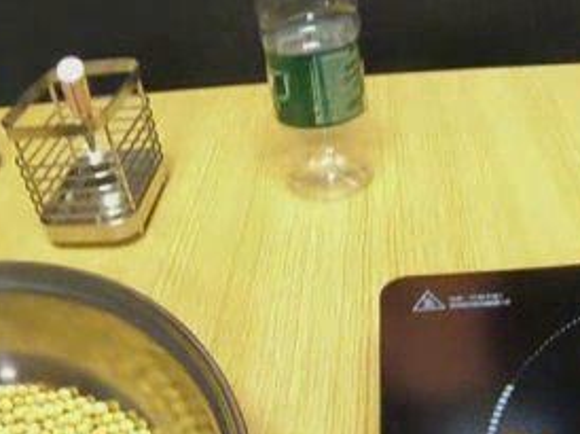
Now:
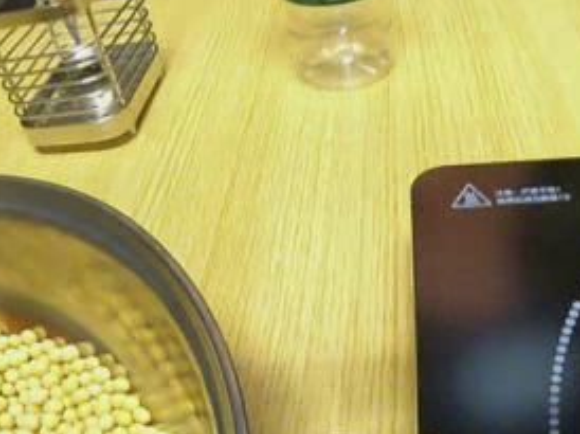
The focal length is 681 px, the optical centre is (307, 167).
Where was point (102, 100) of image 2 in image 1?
[113, 202]
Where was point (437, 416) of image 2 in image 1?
out of view
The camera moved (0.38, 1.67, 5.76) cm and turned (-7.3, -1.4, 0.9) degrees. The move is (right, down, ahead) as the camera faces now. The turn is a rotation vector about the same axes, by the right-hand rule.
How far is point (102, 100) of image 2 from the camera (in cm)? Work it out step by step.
Same point in image 1: (113, 202)
Lens distortion: too large to triangulate
Estimated depth ≈ 38.9 cm
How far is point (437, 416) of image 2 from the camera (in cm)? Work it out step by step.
Same point in image 1: out of view, so can't triangulate
Estimated depth ≈ 16.7 cm
